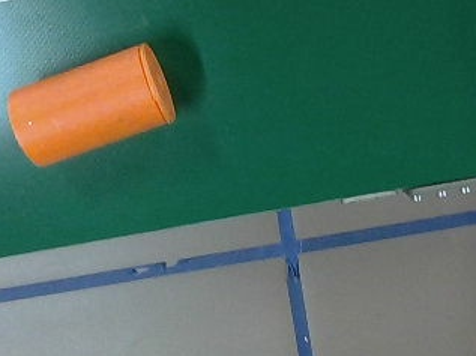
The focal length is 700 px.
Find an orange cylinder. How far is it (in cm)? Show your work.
Location: (110, 99)
Opposite edges: (13, 132), (164, 80)
Size in pixels = sqrt((164 - 13)**2 + (132 - 80)**2) = 160 px
True size ~ 8.7 cm
Depth = focal length * true size / size in pixels = 700 * 8.7 / 160 = 38.1 cm
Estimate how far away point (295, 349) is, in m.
0.50
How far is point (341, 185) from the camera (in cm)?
40.6
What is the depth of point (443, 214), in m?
0.48
